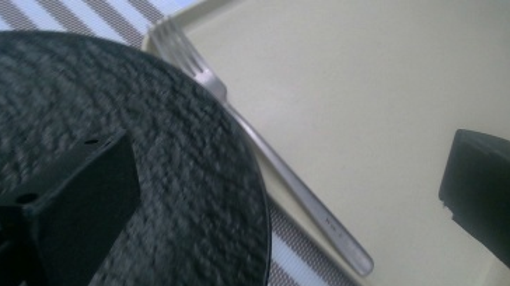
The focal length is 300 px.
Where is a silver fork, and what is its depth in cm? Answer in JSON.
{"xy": [177, 51], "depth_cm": 19.4}
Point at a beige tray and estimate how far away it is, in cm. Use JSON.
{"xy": [357, 77], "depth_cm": 22.6}
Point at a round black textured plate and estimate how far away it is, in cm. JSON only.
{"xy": [66, 87], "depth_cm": 15.9}
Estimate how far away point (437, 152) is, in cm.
21.6
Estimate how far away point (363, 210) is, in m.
0.187
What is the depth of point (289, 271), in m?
0.165
